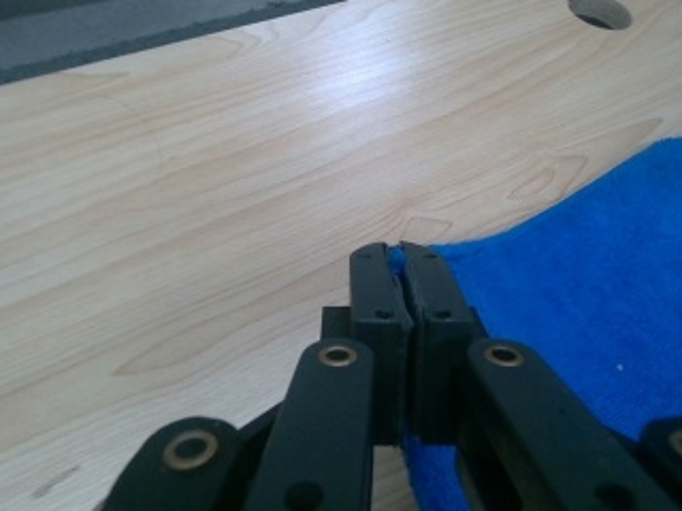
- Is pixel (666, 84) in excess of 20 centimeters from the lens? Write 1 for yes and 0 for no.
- 1
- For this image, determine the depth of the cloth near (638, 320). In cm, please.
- approximately 20.0 centimeters
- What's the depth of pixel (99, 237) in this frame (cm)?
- approximately 20.1 centimeters
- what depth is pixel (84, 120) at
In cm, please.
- approximately 23.8 centimeters
